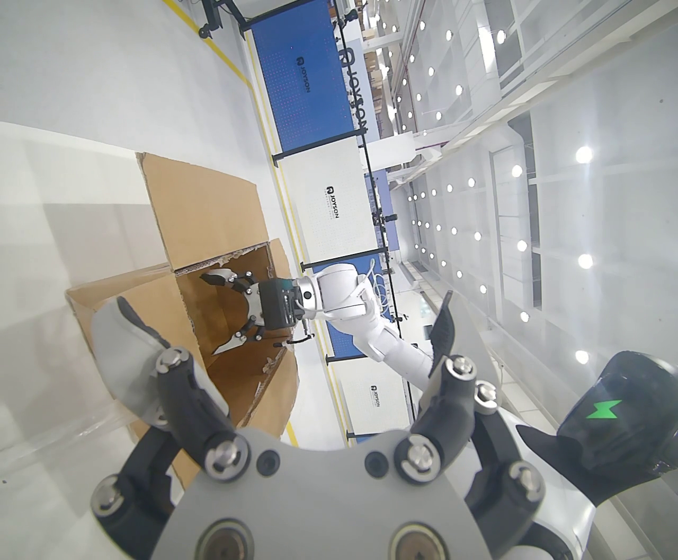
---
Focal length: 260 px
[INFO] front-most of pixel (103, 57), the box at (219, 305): the box at (219, 305)
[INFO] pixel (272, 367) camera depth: 18.8 inches
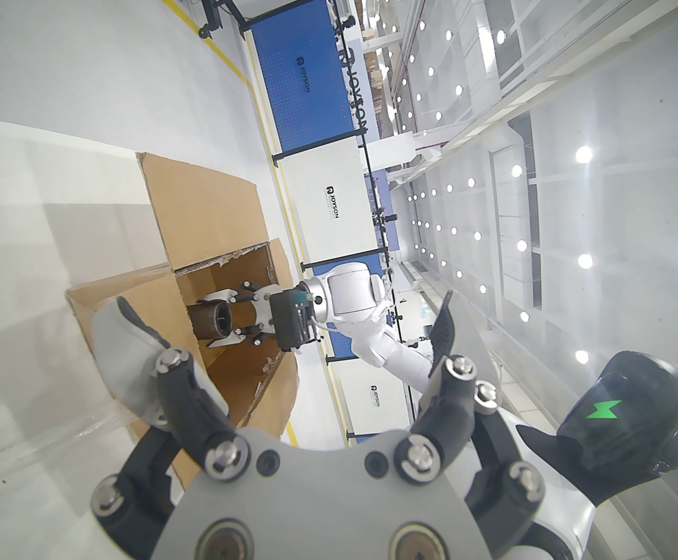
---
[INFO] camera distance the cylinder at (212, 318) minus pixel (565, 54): -104.2 inches
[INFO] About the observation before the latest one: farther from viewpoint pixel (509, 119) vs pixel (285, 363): pixel (509, 119)
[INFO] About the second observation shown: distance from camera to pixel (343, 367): 147.3 inches
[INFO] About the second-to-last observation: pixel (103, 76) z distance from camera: 40.1 inches
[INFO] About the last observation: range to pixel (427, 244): 301.4 inches
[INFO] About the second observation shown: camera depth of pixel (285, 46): 108.0 inches
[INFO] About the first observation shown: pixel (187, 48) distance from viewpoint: 66.4 inches
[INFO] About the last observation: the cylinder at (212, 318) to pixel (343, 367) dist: 142.7 inches
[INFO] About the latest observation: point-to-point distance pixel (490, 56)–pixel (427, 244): 177.1 inches
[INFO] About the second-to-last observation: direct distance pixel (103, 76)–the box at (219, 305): 50.8 inches
